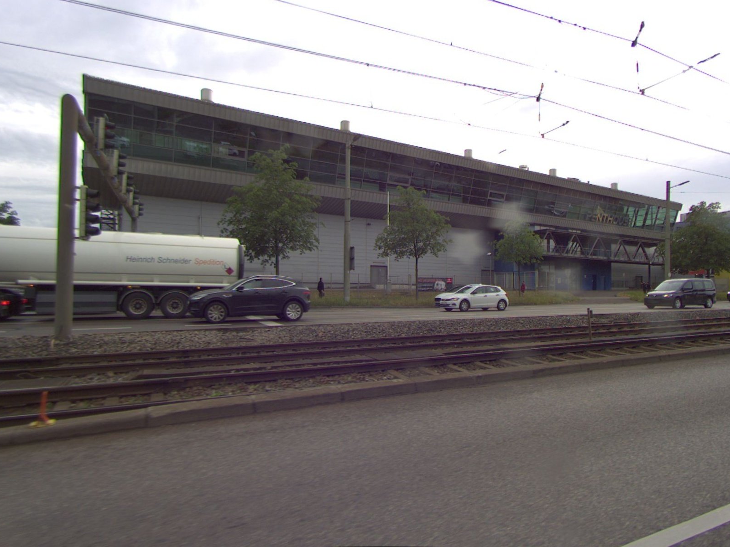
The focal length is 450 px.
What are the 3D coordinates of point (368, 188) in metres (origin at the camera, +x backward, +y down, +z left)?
(-47.30, -8.62, -0.38)

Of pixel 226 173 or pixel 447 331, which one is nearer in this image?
pixel 447 331

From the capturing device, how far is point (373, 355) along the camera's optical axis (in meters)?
9.02

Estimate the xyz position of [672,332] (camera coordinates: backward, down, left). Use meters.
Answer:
(-13.07, 1.72, -9.23)

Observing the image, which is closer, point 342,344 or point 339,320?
point 342,344

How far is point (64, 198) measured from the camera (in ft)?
34.0

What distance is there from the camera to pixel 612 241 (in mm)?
77296

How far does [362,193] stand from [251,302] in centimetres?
3268

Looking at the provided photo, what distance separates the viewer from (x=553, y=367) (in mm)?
6691

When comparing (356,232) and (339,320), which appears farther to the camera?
(356,232)

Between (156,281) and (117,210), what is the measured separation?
26627 millimetres

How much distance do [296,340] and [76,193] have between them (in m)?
5.87

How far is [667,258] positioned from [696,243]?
3.07m

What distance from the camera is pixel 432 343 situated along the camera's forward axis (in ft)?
35.4

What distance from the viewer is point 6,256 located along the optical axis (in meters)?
16.5

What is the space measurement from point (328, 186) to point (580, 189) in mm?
40343

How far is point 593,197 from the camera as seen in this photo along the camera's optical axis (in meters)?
66.5

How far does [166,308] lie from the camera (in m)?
18.2

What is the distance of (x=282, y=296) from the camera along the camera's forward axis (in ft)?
54.2

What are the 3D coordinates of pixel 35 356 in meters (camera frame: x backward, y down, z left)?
(-9.39, 1.61, 6.66)

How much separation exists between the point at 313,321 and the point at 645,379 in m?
10.9

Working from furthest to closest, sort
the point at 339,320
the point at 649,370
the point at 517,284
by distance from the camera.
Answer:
the point at 517,284, the point at 339,320, the point at 649,370

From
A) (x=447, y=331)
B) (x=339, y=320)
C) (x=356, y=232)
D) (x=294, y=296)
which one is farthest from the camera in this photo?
(x=356, y=232)
